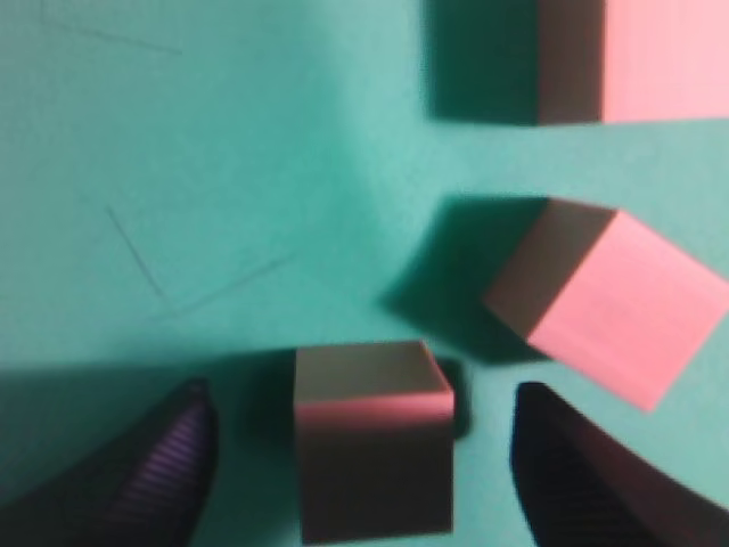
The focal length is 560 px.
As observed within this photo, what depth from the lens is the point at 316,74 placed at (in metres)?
0.118

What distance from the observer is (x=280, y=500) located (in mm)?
138

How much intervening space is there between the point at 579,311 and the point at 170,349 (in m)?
0.088

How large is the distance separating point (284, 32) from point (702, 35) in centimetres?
7.7

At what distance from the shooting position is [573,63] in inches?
4.22

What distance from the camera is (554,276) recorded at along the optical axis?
0.109m

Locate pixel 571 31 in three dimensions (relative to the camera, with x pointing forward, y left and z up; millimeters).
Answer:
(107, -39, 42)

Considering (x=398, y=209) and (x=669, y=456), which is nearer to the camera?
(x=398, y=209)

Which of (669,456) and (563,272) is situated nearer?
(563,272)

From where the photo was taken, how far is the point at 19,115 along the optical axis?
0.374ft

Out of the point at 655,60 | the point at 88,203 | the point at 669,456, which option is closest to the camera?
the point at 655,60

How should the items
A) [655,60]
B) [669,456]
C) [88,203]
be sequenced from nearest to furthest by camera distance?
[655,60], [88,203], [669,456]

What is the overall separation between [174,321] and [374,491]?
0.189 ft

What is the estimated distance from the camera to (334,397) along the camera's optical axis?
101 millimetres

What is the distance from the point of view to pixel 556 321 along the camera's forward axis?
105mm

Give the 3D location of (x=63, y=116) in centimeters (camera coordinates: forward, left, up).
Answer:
(11.5, 6.2, 2.8)

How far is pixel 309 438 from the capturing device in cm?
10.0

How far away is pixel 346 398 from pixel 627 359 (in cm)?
5.4

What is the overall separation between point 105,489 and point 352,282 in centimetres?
6.6

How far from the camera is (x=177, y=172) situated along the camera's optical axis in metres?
0.119

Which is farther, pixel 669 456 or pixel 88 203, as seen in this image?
pixel 669 456

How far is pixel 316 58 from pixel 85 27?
0.150 feet

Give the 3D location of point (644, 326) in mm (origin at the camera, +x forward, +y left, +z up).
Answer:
(106, -52, -14)
